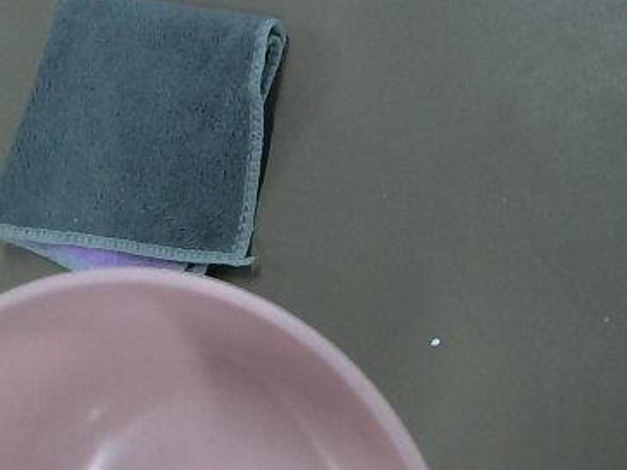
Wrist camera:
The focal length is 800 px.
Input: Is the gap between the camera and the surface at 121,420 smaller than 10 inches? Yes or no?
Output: yes
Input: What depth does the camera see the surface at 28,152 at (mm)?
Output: about 376 millimetres
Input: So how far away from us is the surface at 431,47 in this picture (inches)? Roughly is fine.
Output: about 12 inches
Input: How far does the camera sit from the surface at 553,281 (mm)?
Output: about 283 millimetres
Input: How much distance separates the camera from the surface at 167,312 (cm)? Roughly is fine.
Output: about 18 centimetres
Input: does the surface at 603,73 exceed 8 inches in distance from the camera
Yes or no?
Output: yes
